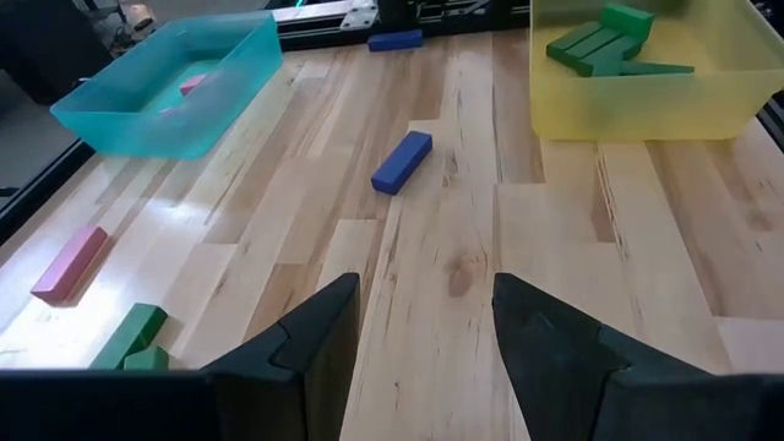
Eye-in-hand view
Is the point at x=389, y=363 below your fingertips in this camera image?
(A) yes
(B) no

(A)

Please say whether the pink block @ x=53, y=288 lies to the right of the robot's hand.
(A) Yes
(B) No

(B)

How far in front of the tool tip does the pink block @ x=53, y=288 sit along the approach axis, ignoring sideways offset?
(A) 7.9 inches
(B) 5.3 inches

(A)

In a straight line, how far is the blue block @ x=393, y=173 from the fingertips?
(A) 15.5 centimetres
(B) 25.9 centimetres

(B)

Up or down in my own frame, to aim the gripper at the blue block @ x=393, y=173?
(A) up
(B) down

(B)

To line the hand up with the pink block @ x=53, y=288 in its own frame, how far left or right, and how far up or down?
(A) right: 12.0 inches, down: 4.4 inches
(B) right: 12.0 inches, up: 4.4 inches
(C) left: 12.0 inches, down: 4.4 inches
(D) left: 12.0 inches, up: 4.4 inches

(C)

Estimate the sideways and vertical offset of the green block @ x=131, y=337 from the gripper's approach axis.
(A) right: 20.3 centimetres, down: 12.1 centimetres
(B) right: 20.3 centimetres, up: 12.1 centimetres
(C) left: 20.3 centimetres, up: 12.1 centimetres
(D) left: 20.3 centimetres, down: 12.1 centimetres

(D)

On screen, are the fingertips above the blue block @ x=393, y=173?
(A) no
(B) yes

(A)

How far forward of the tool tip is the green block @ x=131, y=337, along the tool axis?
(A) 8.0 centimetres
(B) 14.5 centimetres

(B)

